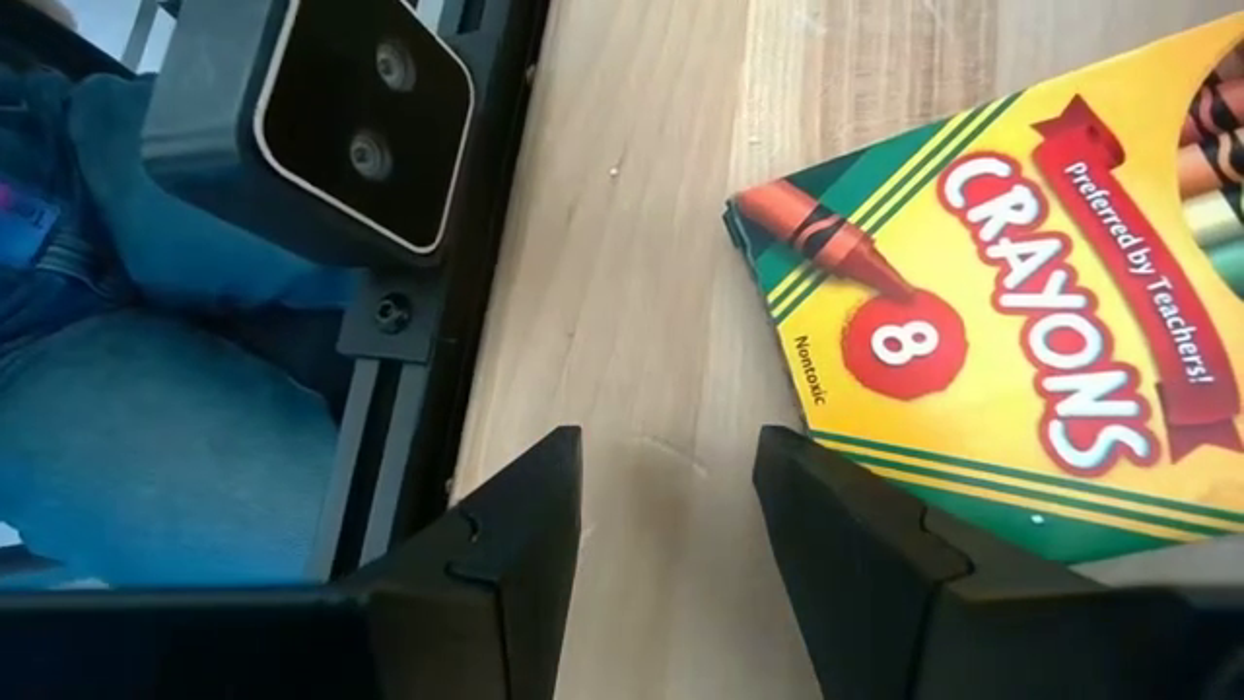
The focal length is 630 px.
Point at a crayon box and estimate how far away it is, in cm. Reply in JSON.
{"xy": [1003, 302], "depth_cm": 8.8}
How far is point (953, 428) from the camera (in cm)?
8.7
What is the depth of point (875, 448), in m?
0.091
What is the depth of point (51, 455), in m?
0.464
